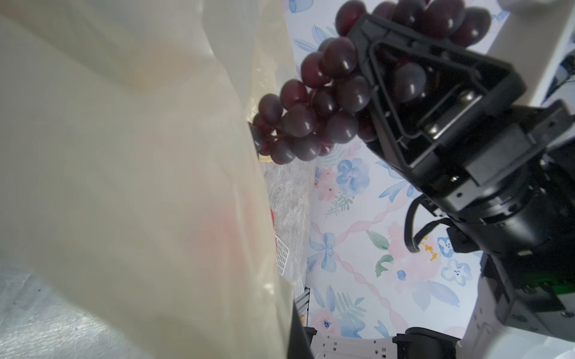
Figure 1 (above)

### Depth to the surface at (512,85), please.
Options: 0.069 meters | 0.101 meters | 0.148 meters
0.101 meters

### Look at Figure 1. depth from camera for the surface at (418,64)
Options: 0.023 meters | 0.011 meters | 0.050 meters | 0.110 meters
0.110 meters

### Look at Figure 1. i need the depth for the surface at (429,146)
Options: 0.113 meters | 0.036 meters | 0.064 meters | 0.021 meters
0.113 meters

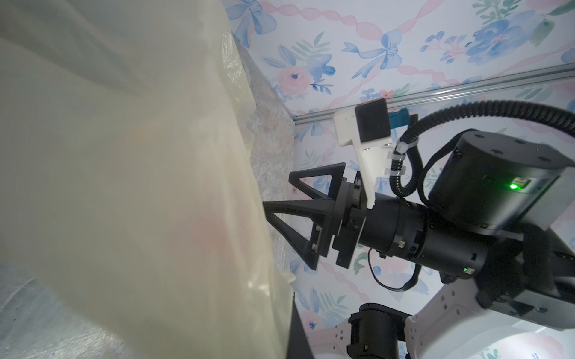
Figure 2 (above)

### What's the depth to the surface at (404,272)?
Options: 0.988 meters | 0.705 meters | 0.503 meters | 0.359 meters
0.705 meters

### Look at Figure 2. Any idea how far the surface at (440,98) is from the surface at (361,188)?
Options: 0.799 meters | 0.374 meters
0.799 meters

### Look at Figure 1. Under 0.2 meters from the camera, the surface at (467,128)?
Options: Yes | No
Yes

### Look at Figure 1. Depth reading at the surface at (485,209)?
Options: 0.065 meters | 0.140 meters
0.140 meters

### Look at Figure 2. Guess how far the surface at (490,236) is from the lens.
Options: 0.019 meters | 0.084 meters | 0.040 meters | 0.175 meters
0.175 meters

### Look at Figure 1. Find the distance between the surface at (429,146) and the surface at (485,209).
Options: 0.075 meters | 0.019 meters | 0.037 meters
0.075 meters

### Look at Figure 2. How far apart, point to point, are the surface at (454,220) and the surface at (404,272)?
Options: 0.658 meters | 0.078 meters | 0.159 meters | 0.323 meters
0.658 meters

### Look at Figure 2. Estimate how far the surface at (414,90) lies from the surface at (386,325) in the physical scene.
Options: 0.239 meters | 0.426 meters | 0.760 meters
0.760 meters

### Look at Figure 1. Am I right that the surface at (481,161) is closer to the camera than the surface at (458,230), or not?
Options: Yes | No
Yes

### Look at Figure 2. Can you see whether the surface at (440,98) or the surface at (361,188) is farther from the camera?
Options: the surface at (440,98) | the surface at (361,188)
the surface at (440,98)

